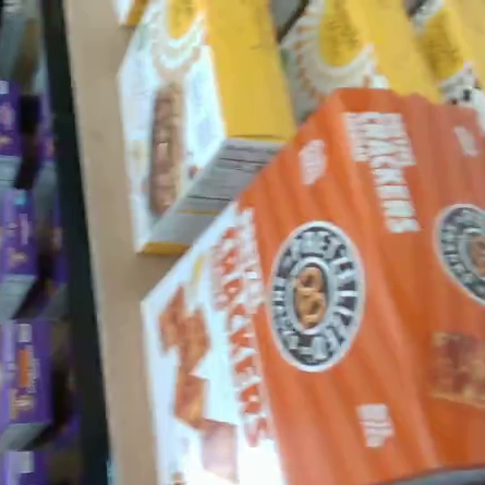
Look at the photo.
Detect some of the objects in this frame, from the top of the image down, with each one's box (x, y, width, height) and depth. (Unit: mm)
- yellow snack box: [118, 0, 176, 254], 349 mm
- yellow snack box: [281, 0, 158, 121], 436 mm

